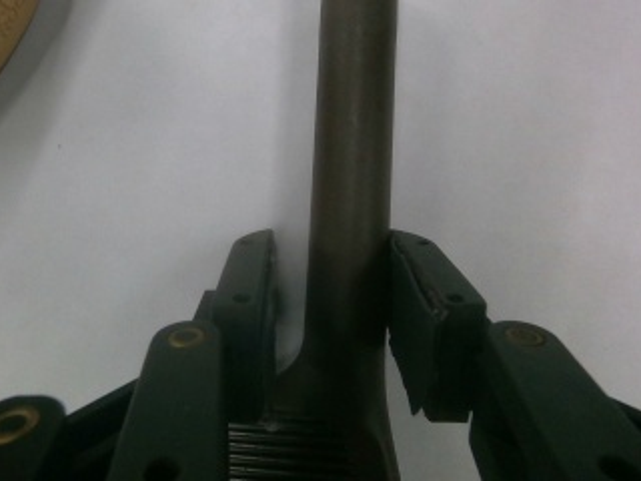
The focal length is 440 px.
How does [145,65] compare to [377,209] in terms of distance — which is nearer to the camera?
[377,209]

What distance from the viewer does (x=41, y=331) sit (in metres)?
0.103

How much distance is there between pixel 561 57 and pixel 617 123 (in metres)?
0.024

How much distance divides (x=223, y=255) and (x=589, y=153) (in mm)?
104

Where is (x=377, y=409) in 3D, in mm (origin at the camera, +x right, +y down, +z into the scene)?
(11, 34, 88)

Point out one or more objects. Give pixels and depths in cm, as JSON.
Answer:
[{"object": "dark tool handle", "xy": [351, 181], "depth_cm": 9.1}]

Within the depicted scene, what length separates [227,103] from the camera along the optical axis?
0.115 meters

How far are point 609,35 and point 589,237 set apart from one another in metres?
0.059

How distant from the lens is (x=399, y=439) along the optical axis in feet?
0.362

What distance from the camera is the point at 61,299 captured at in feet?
0.343

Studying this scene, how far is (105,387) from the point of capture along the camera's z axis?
4.07 inches

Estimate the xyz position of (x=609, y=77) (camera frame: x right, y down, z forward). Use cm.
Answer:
(8.1, -4.6, 12.8)

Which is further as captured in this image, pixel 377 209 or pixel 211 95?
pixel 211 95

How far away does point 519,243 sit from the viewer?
12.0 centimetres

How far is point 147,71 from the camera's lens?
113 millimetres

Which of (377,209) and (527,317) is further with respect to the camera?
(527,317)

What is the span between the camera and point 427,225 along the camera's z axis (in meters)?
0.117

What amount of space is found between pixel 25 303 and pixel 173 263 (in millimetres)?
38
